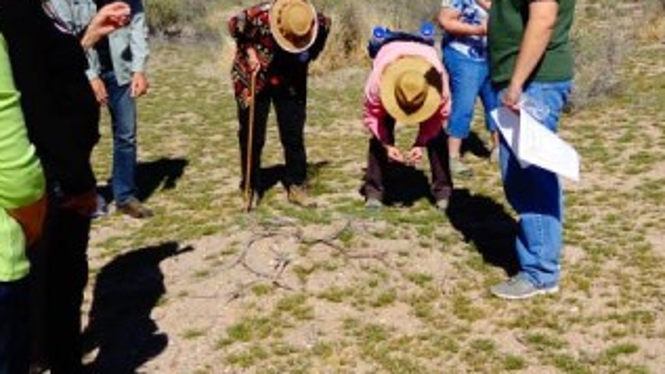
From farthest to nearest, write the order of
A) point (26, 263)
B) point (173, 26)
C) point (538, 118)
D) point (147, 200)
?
point (173, 26) → point (147, 200) → point (538, 118) → point (26, 263)

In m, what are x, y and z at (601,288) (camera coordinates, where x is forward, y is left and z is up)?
(4.98, -1.59, -0.61)

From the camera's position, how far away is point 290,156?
6688 millimetres

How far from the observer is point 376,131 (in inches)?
235

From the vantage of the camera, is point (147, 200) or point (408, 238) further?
point (147, 200)

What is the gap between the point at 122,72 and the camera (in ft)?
21.5

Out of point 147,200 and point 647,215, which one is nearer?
point 647,215

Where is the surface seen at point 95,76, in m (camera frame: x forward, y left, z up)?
(6.31, 1.65, 0.78)

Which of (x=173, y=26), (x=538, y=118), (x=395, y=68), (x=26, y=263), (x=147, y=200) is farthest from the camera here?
(x=173, y=26)

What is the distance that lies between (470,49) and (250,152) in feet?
5.94

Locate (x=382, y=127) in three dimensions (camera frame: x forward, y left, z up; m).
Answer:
(5.98, -0.35, 0.42)

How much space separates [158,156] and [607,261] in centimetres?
507

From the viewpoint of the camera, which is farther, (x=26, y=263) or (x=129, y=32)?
(x=129, y=32)

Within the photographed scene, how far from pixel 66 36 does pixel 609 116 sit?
753 cm

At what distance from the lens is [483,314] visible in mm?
4792

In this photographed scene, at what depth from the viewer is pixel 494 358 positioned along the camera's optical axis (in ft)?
14.1

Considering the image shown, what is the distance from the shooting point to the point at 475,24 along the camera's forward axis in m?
6.12

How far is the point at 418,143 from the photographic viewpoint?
6.02 m

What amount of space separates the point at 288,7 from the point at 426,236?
1.84 m

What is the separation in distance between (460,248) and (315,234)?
0.97m

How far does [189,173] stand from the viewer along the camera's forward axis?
8196 mm

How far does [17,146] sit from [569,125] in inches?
312

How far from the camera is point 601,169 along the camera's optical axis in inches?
294
